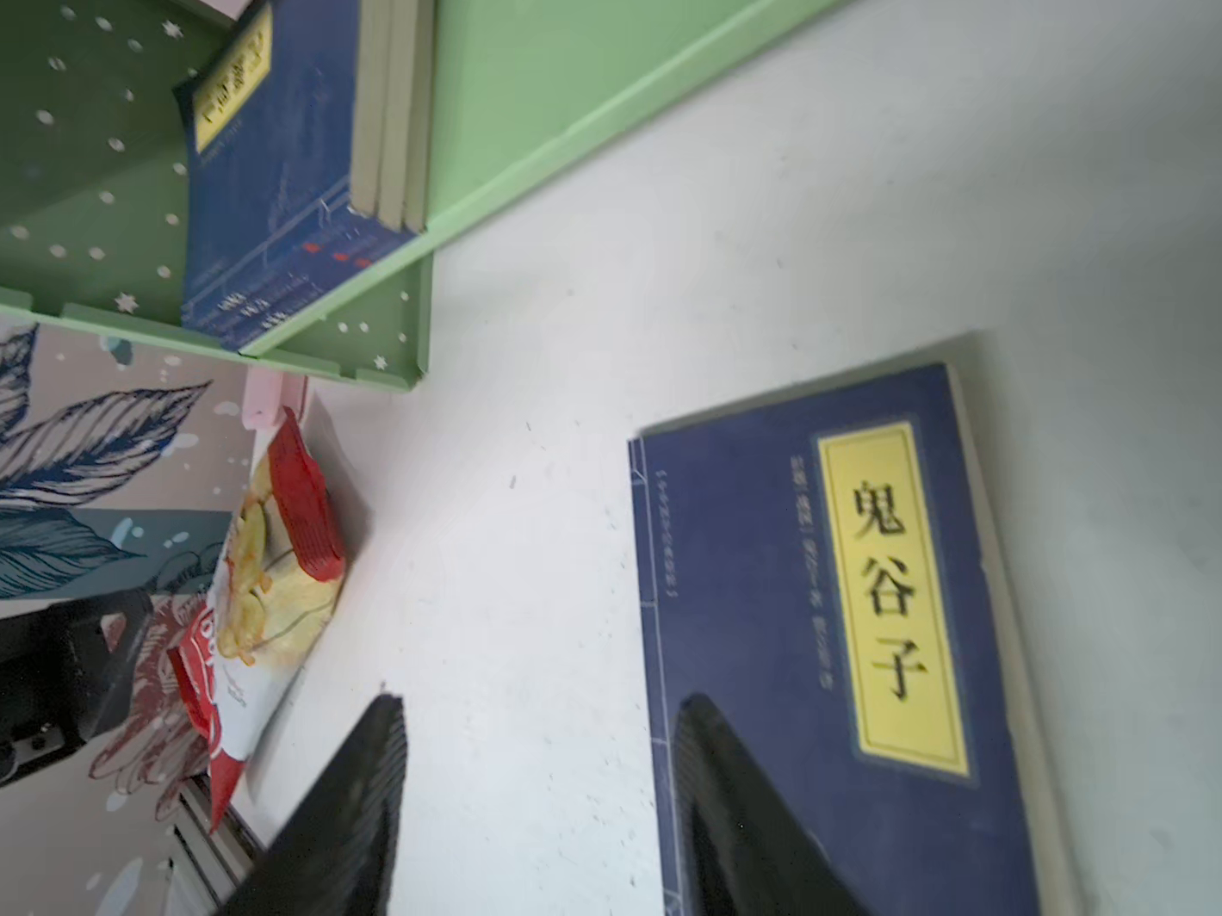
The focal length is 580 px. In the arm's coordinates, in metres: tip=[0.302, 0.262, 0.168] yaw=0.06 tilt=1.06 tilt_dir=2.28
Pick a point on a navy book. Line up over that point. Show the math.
Navy book: at (809, 534)
Going straight down, the gripper lands at: (850, 653)
Offset right in the picture: about -0.008 m
Offset up in the picture: about 0.035 m
Picture right, in the arm's axes = (cos(yaw), sin(yaw)) = (cos(0.06), sin(0.06)) = (0.998, 0.060)
Picture up, in the arm's axes = (-sin(yaw), cos(yaw)) = (-0.060, 0.998)
Move = offset right * picture right + offset up * picture up = -0.008 * (0.998, 0.060) + 0.035 * (-0.060, 0.998) = (-0.010, 0.034) m
New position = tip + move = (0.302, 0.262) + (-0.010, 0.034) = (0.292, 0.296) m
Distance to move = sqrt((-0.010)^2 + 0.034^2) = 0.035 m
Lined up already (within 0.02 m)? 0.035 >= 0.02, so no
